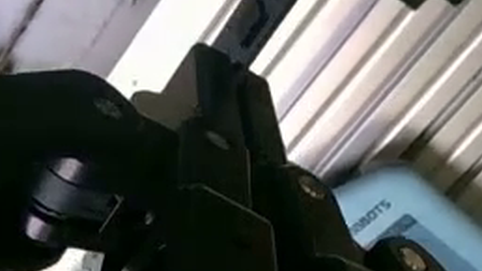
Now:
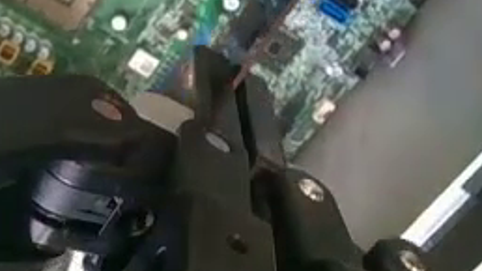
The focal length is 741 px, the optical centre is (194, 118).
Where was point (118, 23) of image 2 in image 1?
out of view
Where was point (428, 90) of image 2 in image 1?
out of view
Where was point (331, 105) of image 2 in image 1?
out of view
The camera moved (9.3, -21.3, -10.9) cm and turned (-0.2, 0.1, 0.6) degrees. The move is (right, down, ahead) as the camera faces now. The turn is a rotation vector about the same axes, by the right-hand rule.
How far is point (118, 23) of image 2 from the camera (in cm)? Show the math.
In image 1: out of view, so can't triangulate
Estimated depth ≈ 37.0 cm
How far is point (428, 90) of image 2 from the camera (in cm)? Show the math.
In image 1: out of view, so can't triangulate
Estimated depth ≈ 33.2 cm
